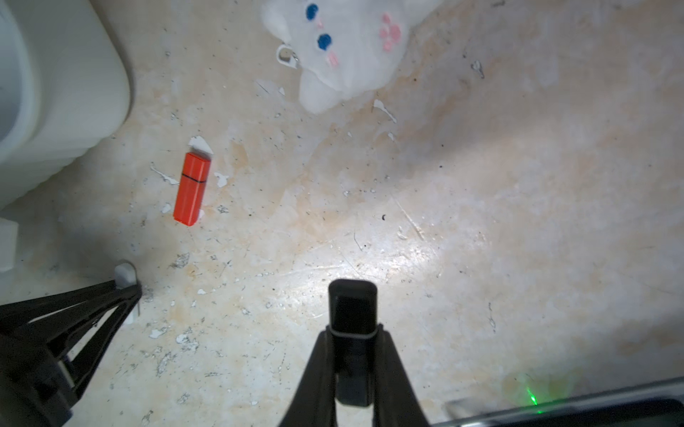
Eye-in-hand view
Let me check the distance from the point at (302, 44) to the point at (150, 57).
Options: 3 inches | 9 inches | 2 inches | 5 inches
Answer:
5 inches
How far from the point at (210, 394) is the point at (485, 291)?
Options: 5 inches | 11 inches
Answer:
11 inches
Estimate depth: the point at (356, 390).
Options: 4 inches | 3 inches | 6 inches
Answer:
3 inches
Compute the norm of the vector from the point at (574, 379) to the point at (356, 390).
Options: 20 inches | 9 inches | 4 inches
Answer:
9 inches
